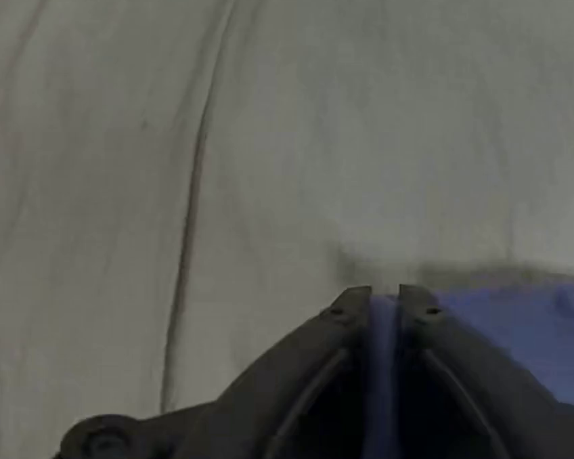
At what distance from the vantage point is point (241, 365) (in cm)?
15.8

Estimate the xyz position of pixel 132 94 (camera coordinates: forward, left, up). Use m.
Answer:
(0.203, 0.091, 0.071)

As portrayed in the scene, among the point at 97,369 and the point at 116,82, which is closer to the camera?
the point at 97,369

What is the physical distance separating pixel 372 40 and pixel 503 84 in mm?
80

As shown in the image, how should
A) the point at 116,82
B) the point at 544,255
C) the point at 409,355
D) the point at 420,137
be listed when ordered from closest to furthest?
the point at 409,355 → the point at 544,255 → the point at 420,137 → the point at 116,82

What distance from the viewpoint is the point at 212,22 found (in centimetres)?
21.3

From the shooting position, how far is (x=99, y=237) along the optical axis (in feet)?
0.595

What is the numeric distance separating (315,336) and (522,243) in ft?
0.387

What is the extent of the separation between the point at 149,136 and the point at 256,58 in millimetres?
72

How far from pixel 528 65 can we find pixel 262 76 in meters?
0.157

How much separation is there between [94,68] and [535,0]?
30.3 cm

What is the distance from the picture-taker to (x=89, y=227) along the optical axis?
0.603 feet

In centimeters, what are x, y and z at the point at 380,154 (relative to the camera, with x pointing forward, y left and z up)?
(17.5, -4.4, 3.5)

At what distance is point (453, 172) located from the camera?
0.168 metres

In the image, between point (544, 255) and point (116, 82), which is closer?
point (544, 255)

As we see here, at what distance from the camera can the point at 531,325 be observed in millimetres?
143

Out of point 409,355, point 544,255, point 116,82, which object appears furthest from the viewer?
point 116,82

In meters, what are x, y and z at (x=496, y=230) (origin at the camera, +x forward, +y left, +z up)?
(0.158, -0.094, -0.004)

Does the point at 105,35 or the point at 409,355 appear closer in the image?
the point at 409,355

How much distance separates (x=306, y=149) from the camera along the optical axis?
0.593 ft

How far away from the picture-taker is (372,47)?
19.3 cm

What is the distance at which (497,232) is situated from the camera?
0.157 meters

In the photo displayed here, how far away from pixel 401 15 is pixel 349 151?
10.0 cm
